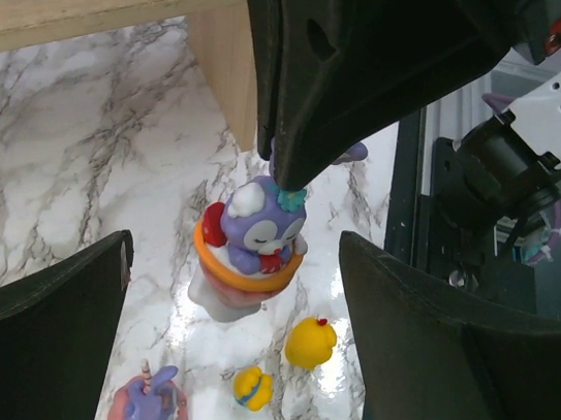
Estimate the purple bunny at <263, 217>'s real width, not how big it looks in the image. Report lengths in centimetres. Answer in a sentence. For the purple bunny at <263, 217>, the width is 3.3 cm.
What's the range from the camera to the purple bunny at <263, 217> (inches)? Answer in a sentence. The camera is separated from the purple bunny at <263, 217> by 6.1 in.
